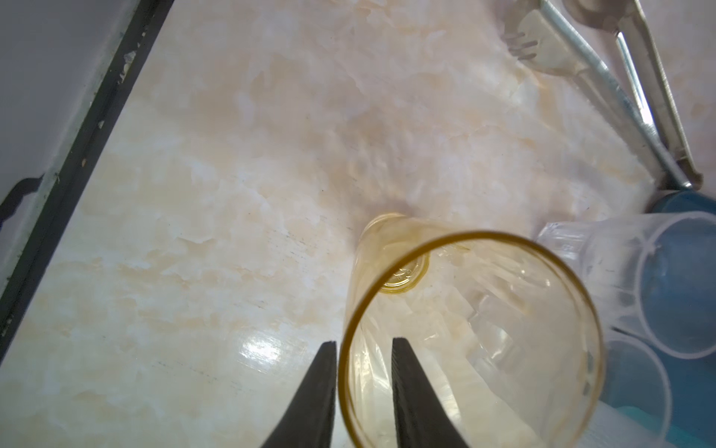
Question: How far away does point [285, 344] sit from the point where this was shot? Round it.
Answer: approx. 8 in

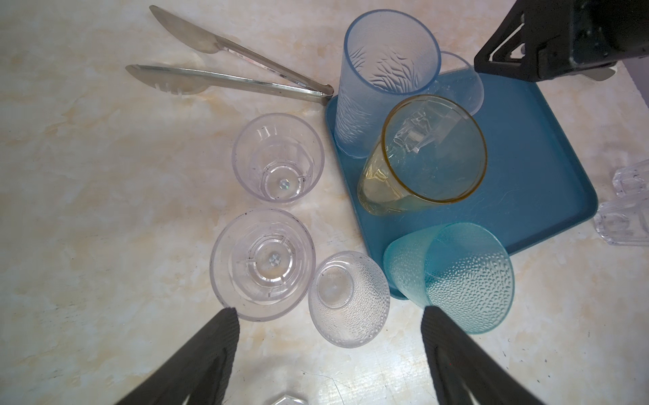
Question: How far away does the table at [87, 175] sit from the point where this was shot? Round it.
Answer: approx. 10 in

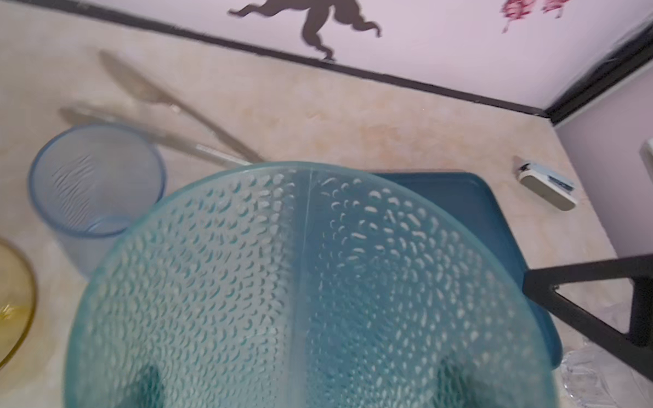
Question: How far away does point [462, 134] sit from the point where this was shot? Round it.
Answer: approx. 26 in

